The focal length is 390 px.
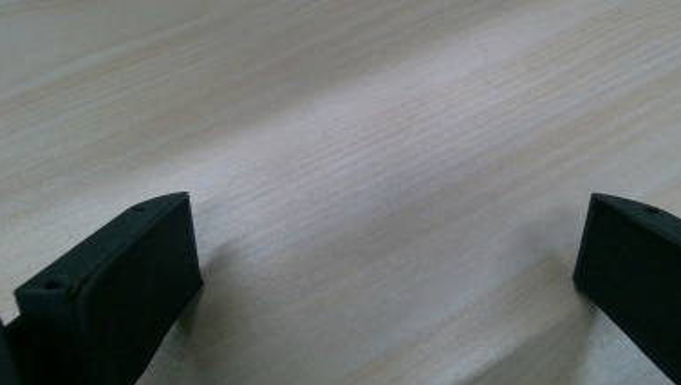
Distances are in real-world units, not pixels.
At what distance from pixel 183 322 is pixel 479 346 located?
73 millimetres

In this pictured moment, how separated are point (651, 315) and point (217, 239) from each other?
9.7cm

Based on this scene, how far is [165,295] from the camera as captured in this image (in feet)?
0.252

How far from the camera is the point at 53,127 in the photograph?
0.403 feet

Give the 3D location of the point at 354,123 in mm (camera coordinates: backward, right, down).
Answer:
(-122, 5, -21)

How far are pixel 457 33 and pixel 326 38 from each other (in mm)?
47

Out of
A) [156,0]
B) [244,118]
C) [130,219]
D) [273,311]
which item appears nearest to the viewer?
[130,219]

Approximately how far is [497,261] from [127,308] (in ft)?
0.281

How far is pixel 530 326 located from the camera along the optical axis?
0.096 m

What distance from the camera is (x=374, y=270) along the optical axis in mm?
103

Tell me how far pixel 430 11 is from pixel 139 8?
10.6 centimetres

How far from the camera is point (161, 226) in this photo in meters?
0.076

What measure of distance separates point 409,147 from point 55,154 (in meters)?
0.106

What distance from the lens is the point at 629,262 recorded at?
7.1 cm

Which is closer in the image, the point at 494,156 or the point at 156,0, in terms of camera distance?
the point at 494,156

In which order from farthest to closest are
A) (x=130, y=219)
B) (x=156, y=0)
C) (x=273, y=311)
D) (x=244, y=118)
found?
(x=156, y=0) > (x=244, y=118) > (x=273, y=311) > (x=130, y=219)

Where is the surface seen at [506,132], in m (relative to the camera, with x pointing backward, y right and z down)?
(-0.119, 0.051, -0.018)

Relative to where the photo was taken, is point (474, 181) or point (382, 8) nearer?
point (474, 181)

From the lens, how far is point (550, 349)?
94 millimetres

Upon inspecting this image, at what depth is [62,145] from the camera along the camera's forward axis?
12.0 cm

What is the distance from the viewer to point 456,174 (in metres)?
0.114

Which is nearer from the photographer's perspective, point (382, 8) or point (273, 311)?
point (273, 311)

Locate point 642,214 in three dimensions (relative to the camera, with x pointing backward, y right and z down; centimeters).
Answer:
(-7.1, 5.7, 0.4)
